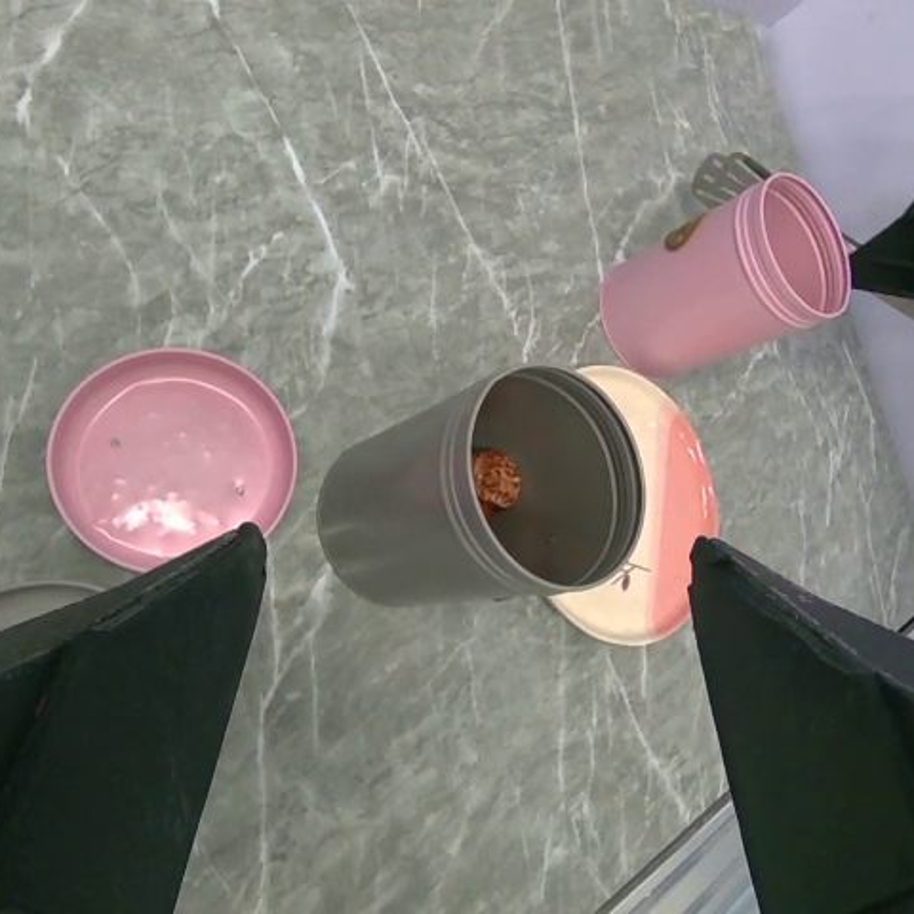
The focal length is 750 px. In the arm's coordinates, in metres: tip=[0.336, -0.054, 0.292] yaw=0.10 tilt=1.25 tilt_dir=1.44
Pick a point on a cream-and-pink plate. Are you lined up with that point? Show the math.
Cream-and-pink plate: at (640, 608)
Spot straight below the gripper: (167, 629)
Gap right in the picture ≈ 0.324 m
Gap up in the picture ≈ 0.035 m
Picture right, in the arm's axes = (cos(yaw), sin(yaw)) = (cos(0.10), sin(0.10)) = (0.995, 0.100)
Picture up, in the arm's axes = (-sin(yaw), cos(yaw)) = (-0.100, 0.995)
Move = gap right × picture right + gap up × picture up = 0.324 × (0.995, 0.100) + 0.035 × (-0.100, 0.995) = (0.319, 0.067) m
New position = tip + move = (0.336, -0.054) + (0.319, 0.067) = (0.655, 0.013) m
Length of the move = √(0.319² + 0.067²) = 0.326 m
Lined up (within 0.02 m)? 0.326 ≥ 0.02, so no
